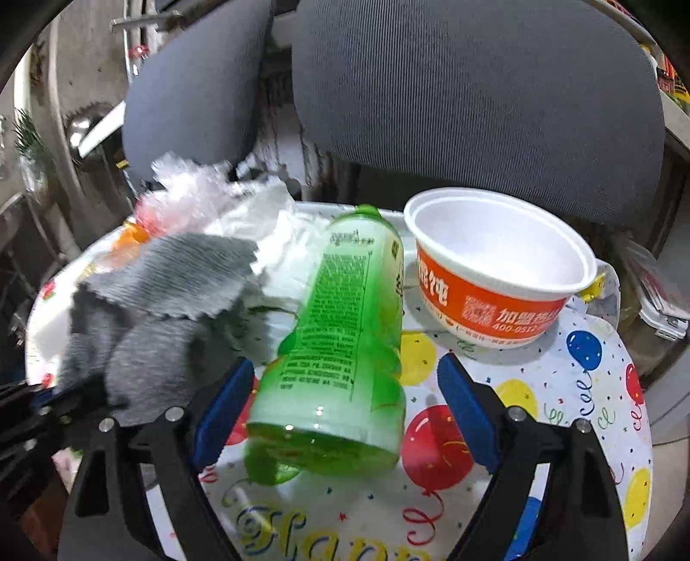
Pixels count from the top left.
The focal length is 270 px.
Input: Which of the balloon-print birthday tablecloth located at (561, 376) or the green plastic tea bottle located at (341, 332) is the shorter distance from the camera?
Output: the green plastic tea bottle
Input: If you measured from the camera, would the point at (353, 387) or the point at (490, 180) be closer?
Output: the point at (353, 387)
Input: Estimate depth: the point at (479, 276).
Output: 120 millimeters
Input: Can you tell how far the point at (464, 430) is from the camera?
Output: 79 millimeters
